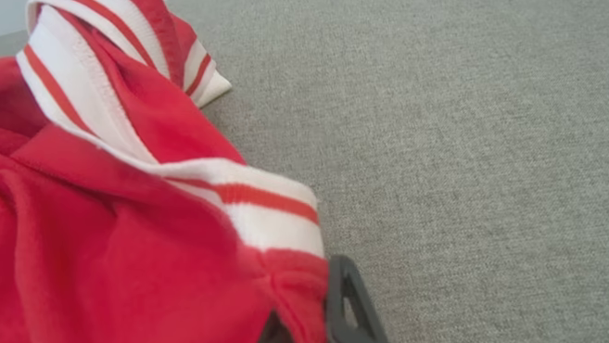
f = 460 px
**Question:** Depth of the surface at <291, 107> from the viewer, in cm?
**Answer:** ~20.6 cm

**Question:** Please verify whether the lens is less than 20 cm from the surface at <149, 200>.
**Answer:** yes

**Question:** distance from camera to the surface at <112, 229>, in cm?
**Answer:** ~14.8 cm

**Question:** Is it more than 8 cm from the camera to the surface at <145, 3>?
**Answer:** yes

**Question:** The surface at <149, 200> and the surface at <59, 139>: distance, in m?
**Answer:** ~0.038 m

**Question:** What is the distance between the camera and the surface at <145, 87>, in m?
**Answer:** ~0.139 m

